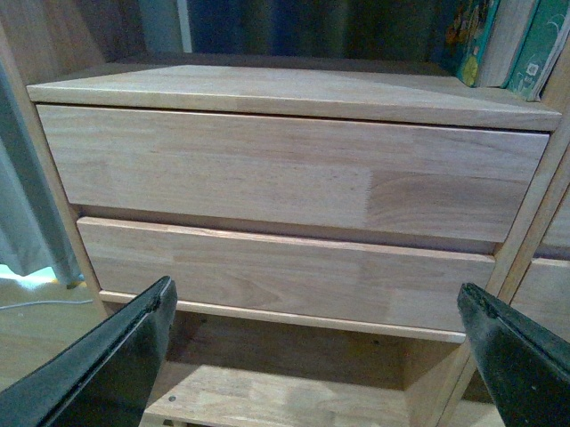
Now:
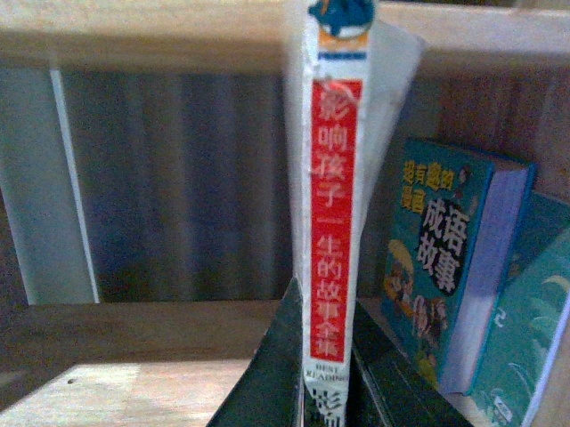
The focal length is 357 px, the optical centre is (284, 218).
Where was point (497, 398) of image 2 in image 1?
[529, 65]
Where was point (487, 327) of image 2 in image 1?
[535, 1]
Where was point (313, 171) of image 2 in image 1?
out of view
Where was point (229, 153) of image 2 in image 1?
out of view
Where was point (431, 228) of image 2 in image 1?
out of view
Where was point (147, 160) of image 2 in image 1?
out of view
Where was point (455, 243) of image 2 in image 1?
out of view
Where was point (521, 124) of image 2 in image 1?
out of view
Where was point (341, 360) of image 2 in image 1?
moved
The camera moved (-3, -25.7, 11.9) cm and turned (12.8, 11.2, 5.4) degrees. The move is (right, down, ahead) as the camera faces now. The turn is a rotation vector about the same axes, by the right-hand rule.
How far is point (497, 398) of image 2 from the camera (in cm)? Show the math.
In image 1: (529, 65)
Lens distortion: small
Without the rotation = (529, 65) rotated by (-12.8, -11.2, -5.4) degrees = (416, 147)
Shift in y = 147 − 398 = -251 px
Pixels from centre = 147 − 218 = -71 px
Depth = (focal length × move down − pixels from centre × move ahead) / shift = (357 × (-25.7) − (-71) × 11.9) / (-251) = (-9174.9 − (-844.9)) / (-251) = -8330 / (-251) = 33.2 cm
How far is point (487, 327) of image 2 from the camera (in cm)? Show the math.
In image 1: (535, 1)
Lens distortion: small
Without the rotation = (535, 1) rotated by (-12.8, -11.2, -5.4) degrees = (411, 98)
Shift in y = 98 − 327 = -229 px
Pixels from centre = 98 − 218 = -120 px
Depth = (focal length × move down − pixels from centre × move ahead) / shift = (357 × (-25.7) − (-120) × 11.9) / (-229) = (-9174.9 − (-1428)) / (-229) = -7746.9 / (-229) = 33.8 cm
